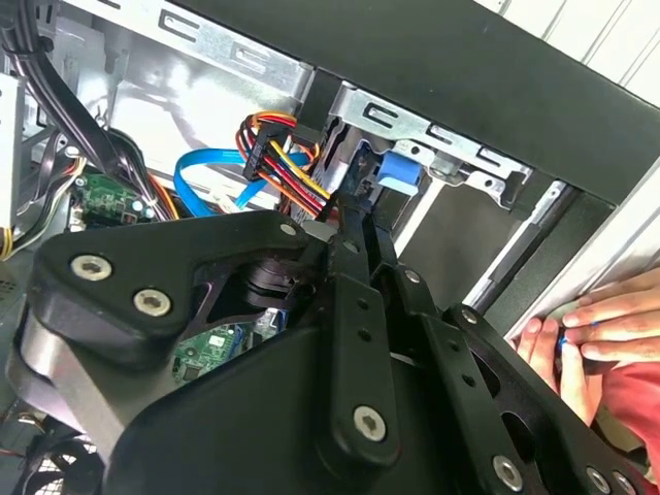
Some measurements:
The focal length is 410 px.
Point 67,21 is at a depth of 21.1 cm.
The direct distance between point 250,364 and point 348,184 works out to 11.6 cm.
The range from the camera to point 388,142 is 15.9 cm.
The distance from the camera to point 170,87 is 28.7 cm.
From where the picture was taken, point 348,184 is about 17.5 cm away.
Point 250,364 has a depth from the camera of 7.2 cm.
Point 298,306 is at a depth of 11.3 cm.
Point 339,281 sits 9.6 cm from the camera.
